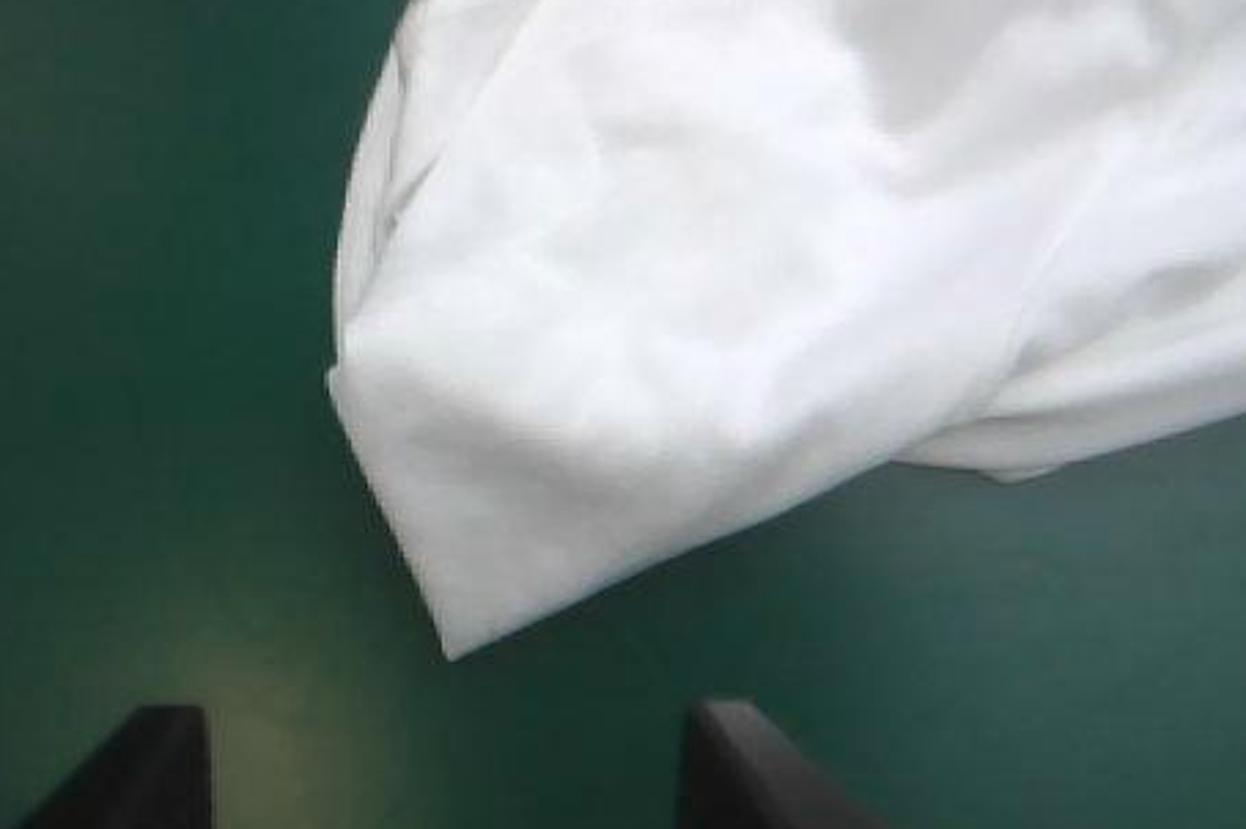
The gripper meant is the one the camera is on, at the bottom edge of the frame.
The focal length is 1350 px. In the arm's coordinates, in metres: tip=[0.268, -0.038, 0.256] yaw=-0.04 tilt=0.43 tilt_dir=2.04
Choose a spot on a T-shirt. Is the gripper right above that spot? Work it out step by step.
T-shirt: pixel (725, 289)
Going straight down, the gripper lands at: (624, 592)
Offset right in the picture: about 0.024 m
Offset up in the picture: about 0.061 m
Picture right, in the arm's axes = (cos(yaw), sin(yaw)) = (cos(-0.04), sin(-0.04)) = (0.999, -0.040)
Picture up, in the arm's axes = (-sin(yaw), cos(yaw)) = (0.040, 0.999)
Move = offset right * picture right + offset up * picture up = 0.024 * (0.999, -0.040) + 0.061 * (0.040, 0.999) = (0.026, 0.060) m
New position = tip + move = (0.268, -0.038) + (0.026, 0.060) = (0.294, 0.022) m
Distance to move = sqrt(0.026^2 + 0.060^2) = 0.065 m
Lined up (within 0.02 m)? 0.065 >= 0.02, so no
